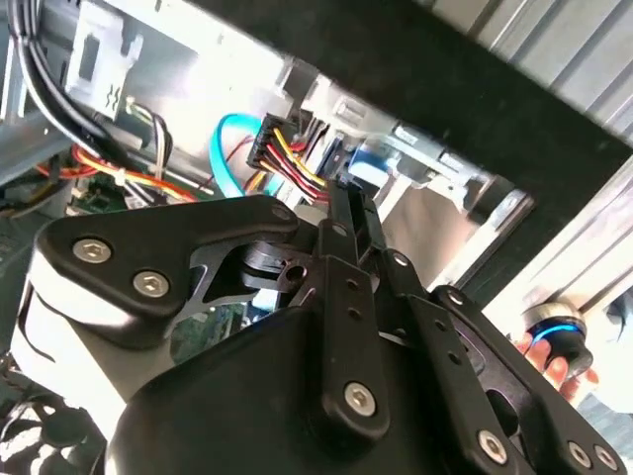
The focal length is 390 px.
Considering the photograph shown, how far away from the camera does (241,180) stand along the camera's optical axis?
13.40 inches

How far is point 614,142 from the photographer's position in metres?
0.145

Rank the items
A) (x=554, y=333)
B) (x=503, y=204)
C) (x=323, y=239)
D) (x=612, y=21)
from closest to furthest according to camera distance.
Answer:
(x=323, y=239) < (x=503, y=204) < (x=612, y=21) < (x=554, y=333)

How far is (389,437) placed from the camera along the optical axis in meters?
0.069

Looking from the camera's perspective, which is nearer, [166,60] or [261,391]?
[261,391]

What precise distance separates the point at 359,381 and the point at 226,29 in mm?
118

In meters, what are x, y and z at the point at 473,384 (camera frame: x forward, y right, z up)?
(0.079, 0.032, -0.030)

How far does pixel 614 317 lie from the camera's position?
65.8 cm

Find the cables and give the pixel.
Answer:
(281,158)

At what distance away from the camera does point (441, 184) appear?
0.171m

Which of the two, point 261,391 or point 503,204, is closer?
point 261,391

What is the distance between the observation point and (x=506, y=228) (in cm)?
16.8

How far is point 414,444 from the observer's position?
7.0 cm

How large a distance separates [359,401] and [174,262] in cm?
4.6

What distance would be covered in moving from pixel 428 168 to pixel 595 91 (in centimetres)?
23.0

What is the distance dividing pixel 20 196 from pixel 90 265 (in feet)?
1.088

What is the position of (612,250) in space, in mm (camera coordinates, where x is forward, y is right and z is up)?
(375, 287, -15)

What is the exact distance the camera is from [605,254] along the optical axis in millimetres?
377
